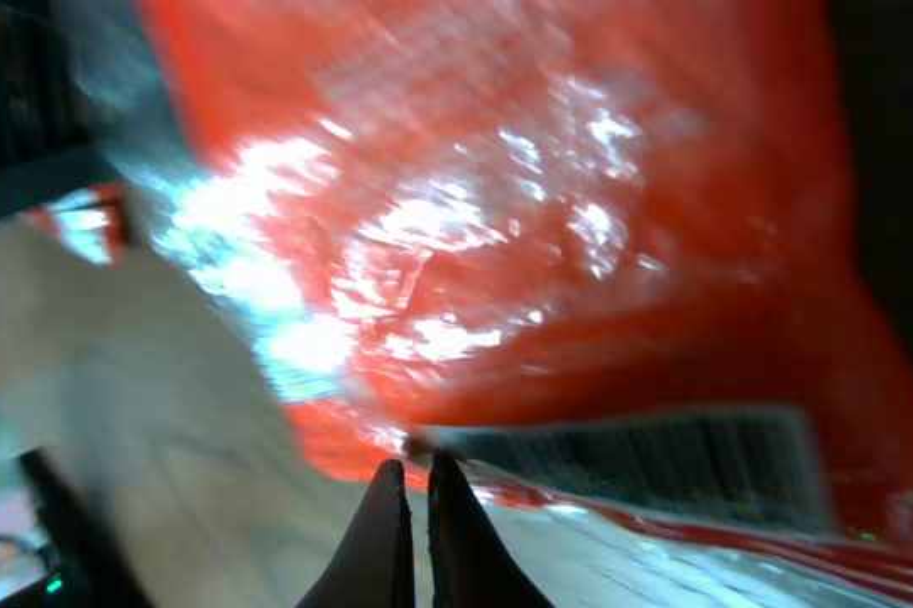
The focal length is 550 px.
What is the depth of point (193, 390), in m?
0.212
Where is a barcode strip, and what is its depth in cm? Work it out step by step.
Location: (634, 455)
Opposite edges: (431, 437), (820, 473)
Size in the image = √((820 - 431)² + (473 - 437)²) = 391 px
Real size ≈ 6.4 cm
Distance from the camera = focal length × real size / size in the image = 550 × 6.4 / 391 = 9.0 cm
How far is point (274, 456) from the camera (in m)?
0.176
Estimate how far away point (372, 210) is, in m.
0.103
